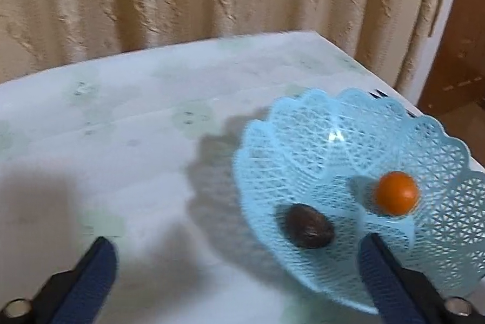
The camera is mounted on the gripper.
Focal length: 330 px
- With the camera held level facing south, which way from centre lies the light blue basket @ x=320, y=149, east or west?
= west
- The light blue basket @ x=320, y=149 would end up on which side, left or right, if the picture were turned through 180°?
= left
